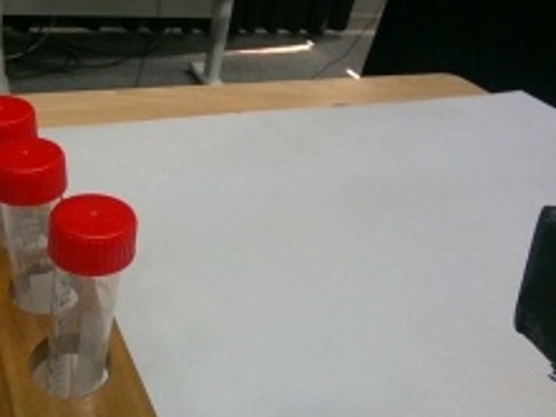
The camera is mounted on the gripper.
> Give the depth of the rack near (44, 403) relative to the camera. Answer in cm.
About 13.3 centimeters.
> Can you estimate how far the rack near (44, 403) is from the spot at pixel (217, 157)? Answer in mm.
About 298 millimeters.
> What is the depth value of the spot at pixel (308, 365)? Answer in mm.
About 278 millimeters.
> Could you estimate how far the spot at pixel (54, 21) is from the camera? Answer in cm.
About 202.9 centimeters.
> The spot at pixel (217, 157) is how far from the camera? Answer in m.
About 0.417 meters.
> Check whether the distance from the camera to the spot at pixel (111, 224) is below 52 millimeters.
No.
